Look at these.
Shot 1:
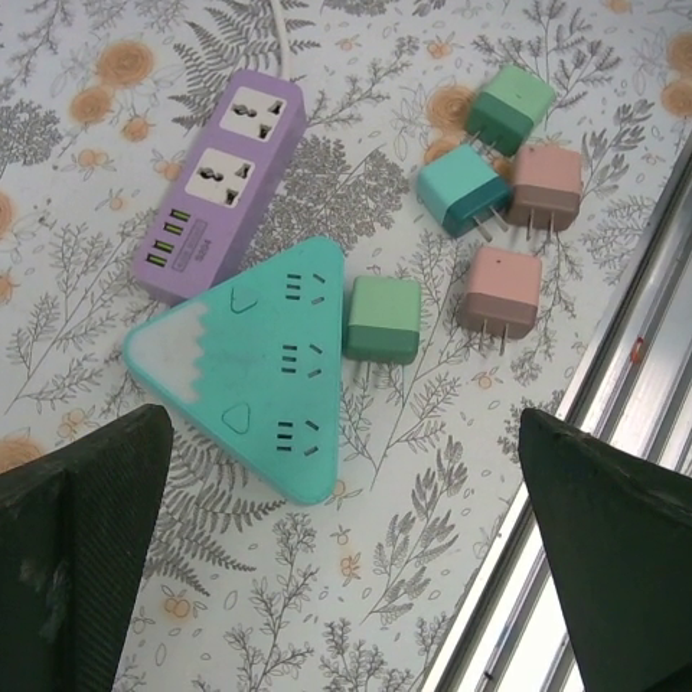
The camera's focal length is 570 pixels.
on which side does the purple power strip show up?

left

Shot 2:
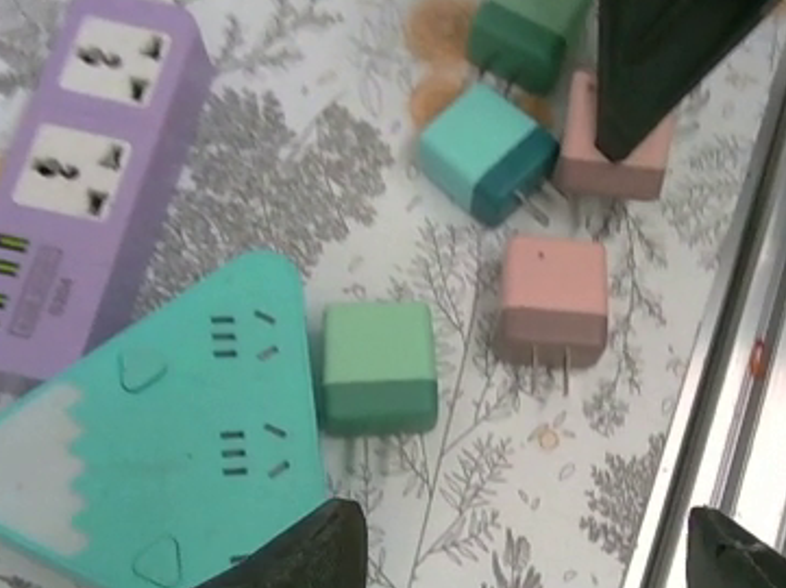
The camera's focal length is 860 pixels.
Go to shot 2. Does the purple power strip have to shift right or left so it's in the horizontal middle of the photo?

right

